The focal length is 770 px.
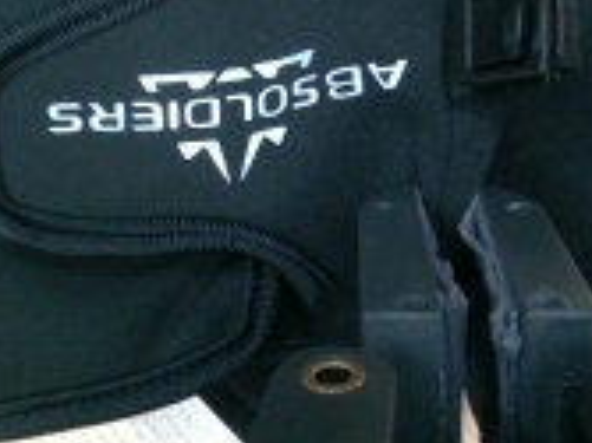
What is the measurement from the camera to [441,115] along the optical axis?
93 mm

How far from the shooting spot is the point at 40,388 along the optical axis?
95 mm

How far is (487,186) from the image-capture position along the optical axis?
0.318 feet

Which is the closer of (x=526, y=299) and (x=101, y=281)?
(x=526, y=299)

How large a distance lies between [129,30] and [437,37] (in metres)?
0.036

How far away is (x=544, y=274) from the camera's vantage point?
76 millimetres

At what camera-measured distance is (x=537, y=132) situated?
0.313 ft

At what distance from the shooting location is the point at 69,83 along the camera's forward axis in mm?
89

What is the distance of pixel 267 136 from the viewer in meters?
0.089

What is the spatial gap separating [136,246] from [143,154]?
10mm

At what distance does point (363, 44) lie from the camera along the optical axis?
90mm

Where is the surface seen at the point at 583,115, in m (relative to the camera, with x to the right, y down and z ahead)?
(0.036, -0.013, 0.094)

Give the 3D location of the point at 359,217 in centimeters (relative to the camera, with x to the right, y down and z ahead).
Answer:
(0.8, 0.0, 8.9)

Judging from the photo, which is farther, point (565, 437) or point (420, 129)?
point (420, 129)

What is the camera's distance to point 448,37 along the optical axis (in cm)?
8.9

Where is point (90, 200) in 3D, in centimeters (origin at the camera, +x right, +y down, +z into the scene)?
(-2.3, -0.2, 9.0)

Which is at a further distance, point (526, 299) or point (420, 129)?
point (420, 129)

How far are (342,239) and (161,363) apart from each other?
0.085ft

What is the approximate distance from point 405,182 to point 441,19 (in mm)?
20
